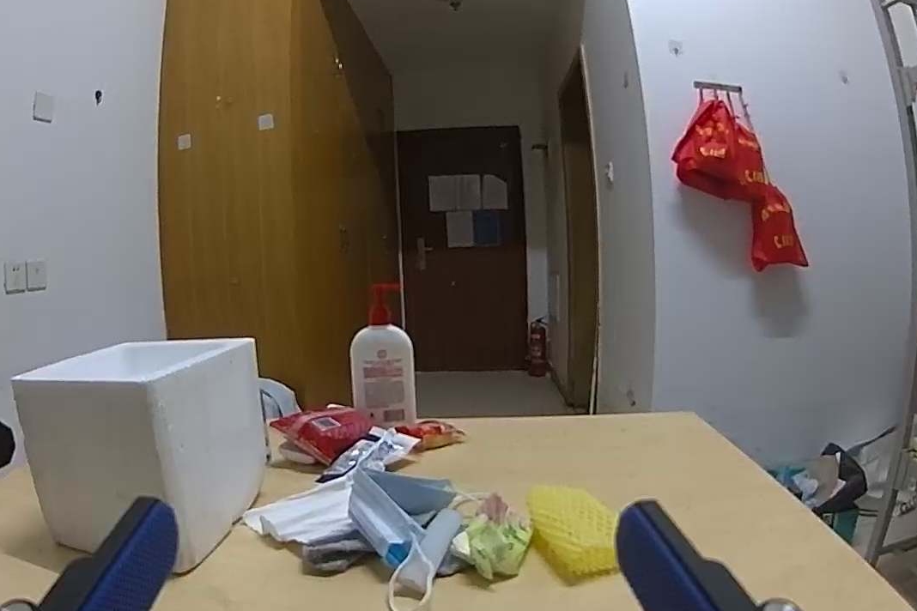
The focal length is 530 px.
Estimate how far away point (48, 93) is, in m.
1.25
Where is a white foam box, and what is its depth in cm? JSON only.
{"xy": [145, 437], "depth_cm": 34.8}
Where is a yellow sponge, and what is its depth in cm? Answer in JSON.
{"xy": [570, 527], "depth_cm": 37.0}
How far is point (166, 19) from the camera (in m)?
1.81
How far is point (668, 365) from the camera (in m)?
1.65
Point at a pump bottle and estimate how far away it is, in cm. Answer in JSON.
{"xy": [380, 369], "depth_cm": 67.8}
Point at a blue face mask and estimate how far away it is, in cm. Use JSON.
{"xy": [394, 523], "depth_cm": 38.3}
